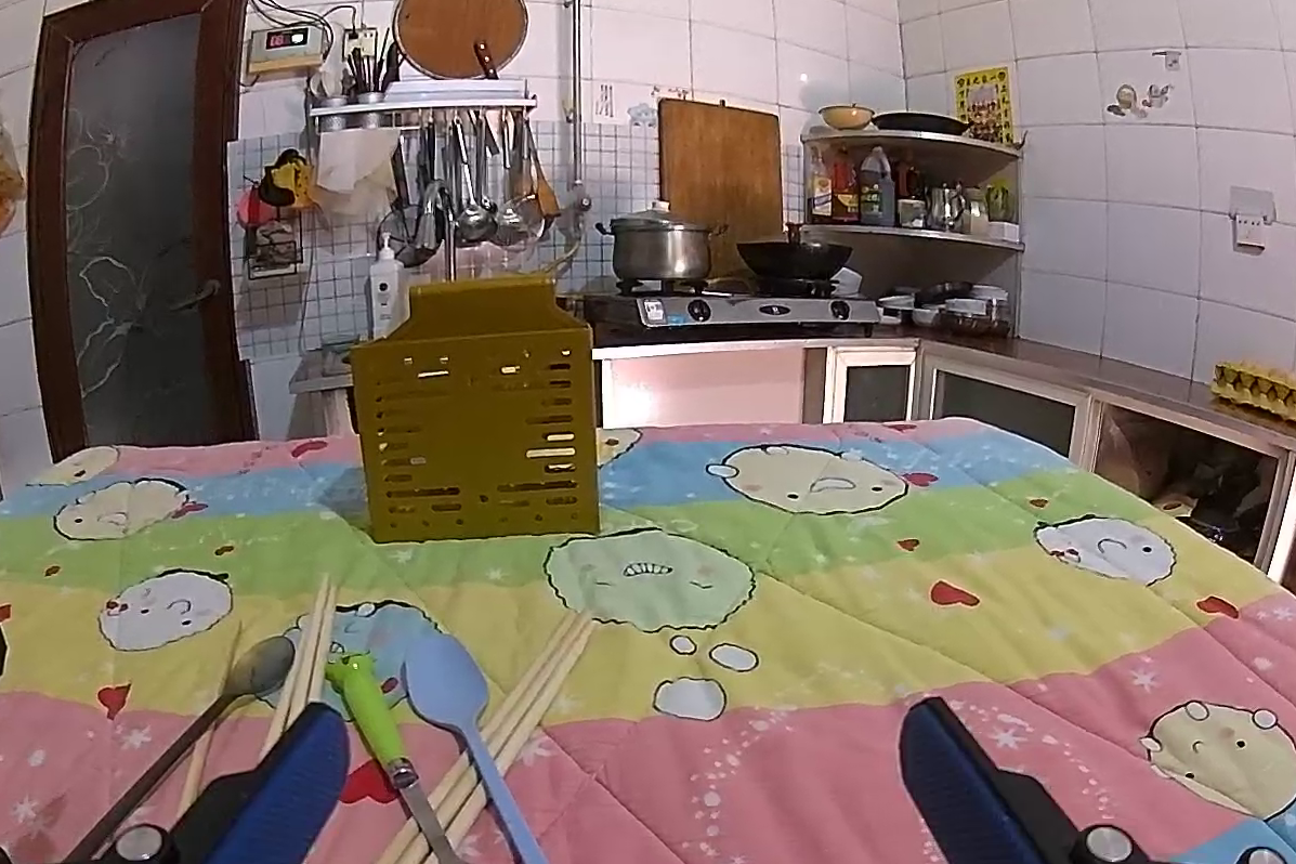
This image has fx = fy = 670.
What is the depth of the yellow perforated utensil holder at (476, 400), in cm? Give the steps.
True size ≈ 14.9 cm
Edges: (358, 414), (594, 402)
Apparent size = √((594 − 358)² + (414 − 402)²) = 236 px
Depth = focal length × true size ÷ apparent size = 670 × 14.9 ÷ 236 = 42.3 cm
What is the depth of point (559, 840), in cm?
19.2
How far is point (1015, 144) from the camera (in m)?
1.65
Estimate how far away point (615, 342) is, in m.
1.36
